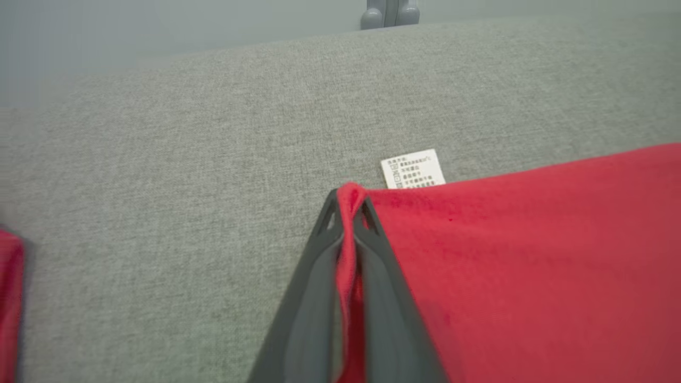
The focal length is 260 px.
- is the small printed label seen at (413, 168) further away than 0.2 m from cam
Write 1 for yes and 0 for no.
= 0
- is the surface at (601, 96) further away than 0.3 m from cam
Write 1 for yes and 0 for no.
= 0
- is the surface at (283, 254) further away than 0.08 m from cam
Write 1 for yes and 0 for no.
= 1
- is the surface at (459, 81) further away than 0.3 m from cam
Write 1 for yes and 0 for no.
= 0
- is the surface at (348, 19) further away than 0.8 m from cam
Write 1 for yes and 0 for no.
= 0
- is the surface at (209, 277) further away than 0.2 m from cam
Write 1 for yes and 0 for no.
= 0
